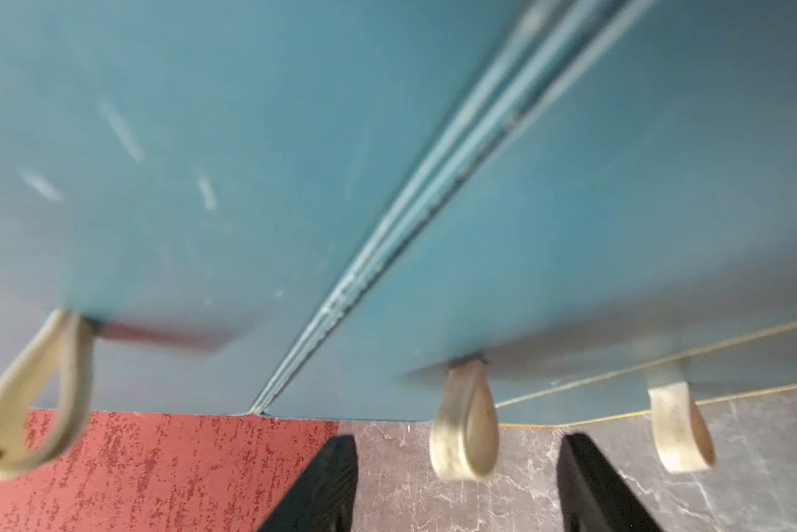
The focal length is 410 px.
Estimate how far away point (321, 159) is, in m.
0.035
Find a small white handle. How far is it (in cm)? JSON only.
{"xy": [58, 349], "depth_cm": 6.1}
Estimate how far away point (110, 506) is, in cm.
50.9
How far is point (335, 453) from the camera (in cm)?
8.3
